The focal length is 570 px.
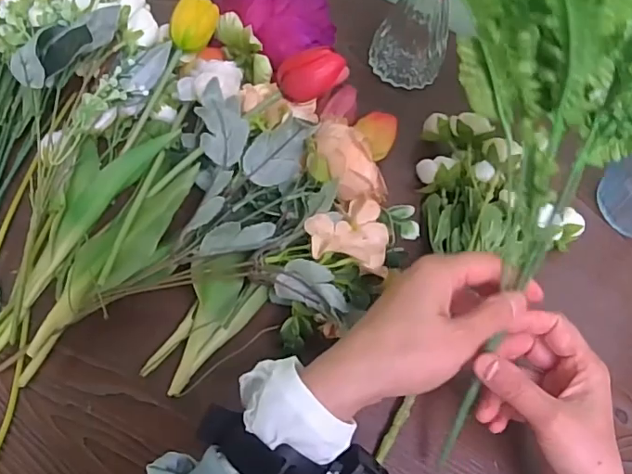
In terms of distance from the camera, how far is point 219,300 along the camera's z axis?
1.259ft

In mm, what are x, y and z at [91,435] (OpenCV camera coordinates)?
(-152, 126, 343)

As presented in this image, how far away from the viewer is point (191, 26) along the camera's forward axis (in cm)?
41.5

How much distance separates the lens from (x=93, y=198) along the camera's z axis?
401 millimetres

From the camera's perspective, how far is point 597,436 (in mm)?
288

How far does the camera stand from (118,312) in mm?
392

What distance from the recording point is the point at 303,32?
0.441 meters

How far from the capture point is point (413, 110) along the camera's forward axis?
0.501 m

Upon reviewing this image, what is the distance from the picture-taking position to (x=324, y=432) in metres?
0.272

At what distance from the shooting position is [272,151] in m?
0.377
